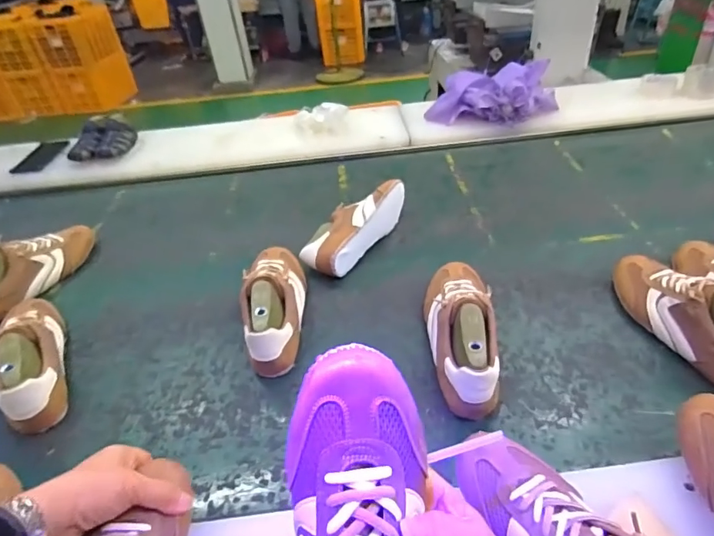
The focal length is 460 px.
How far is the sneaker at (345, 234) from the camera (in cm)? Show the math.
Edges: (312, 269), (403, 182)
Physical span across the line of sight ≈ 23.2 cm
Span in pixels = √((403 − 312)² + (269 − 182)²) = 126 px
Distance = focal length × physical span / span in pixels = 460 × 23.2 / 126 = 84.7 cm
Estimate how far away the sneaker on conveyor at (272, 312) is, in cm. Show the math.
Edges: (280, 247), (262, 377)
Physical span across the line of sight ≈ 19.7 cm
Span in pixels = √((280 − 262)² + (377 − 247)²) = 131 px
Distance = focal length × physical span / span in pixels = 460 × 19.7 / 131 = 69.2 cm
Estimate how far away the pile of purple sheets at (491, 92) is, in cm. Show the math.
Edges: (424, 113), (554, 92)
Physical span across the line of sight ≈ 34.0 cm
Span in pixels = √((554 − 424)² + (113 − 92)²) = 132 px
Distance = focal length × physical span / span in pixels = 460 × 34.0 / 132 = 118.5 cm
